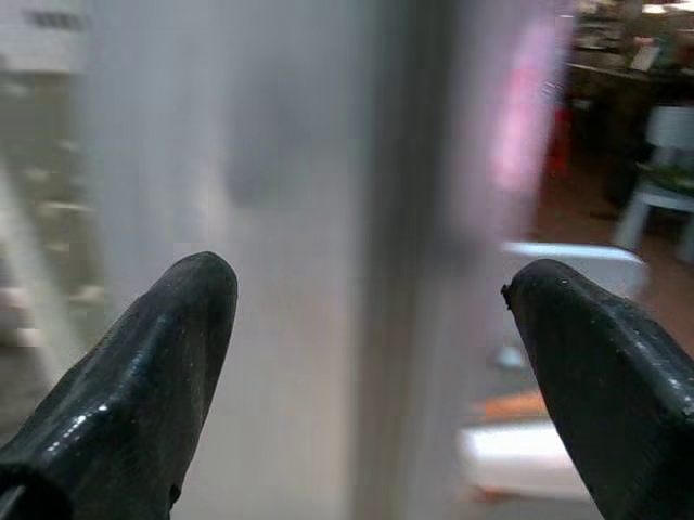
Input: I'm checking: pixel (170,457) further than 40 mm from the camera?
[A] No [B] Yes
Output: B
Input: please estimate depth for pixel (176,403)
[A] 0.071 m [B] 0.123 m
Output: A
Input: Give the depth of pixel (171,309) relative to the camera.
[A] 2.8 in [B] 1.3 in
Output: A
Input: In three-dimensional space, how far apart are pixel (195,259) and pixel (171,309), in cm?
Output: 1.3 cm
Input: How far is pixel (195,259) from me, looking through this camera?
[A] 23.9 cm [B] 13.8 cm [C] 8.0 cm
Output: C
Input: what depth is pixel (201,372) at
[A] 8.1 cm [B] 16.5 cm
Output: A
